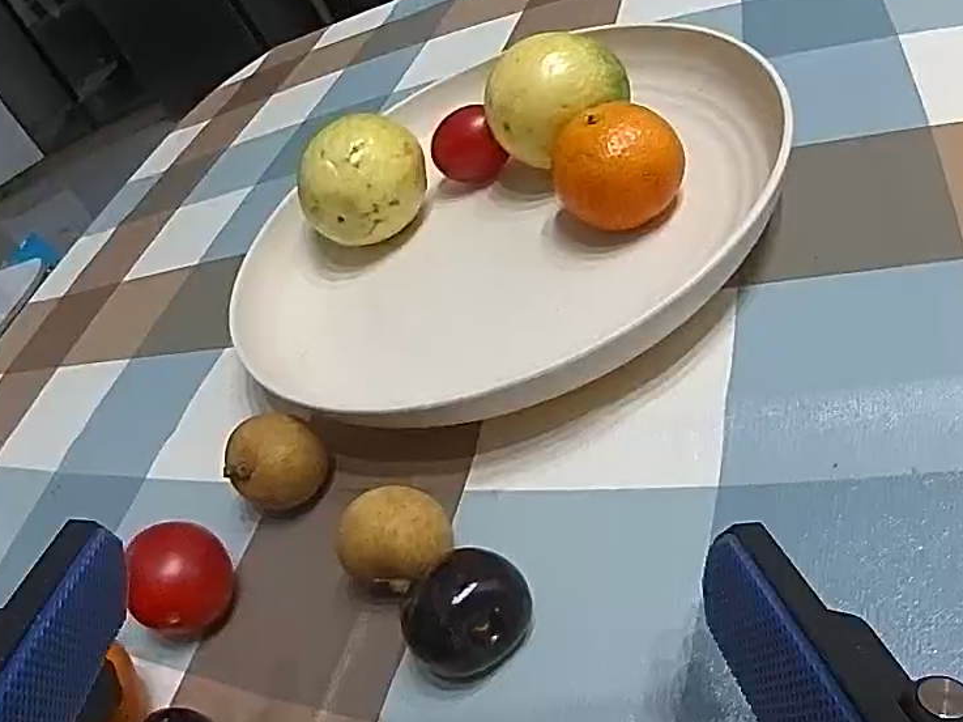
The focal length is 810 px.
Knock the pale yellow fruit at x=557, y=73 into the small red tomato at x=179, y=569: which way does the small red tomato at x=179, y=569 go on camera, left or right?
left
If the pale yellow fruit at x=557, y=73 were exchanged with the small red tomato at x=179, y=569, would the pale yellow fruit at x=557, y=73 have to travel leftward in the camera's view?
yes
